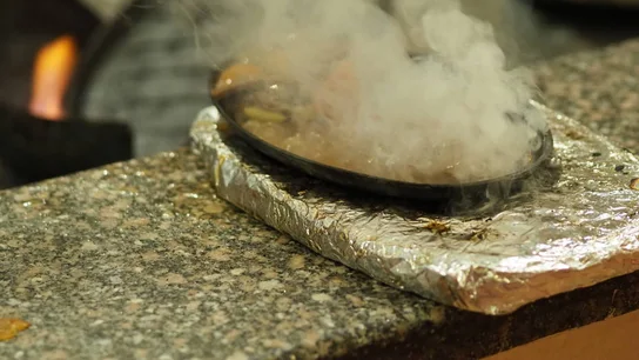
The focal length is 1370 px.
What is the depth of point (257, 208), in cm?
101.0
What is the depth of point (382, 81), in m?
1.04
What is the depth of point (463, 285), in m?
0.88
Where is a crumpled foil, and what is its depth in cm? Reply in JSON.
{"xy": [470, 245], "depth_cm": 90.5}
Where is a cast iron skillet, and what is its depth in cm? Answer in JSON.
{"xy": [371, 181], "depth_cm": 95.1}
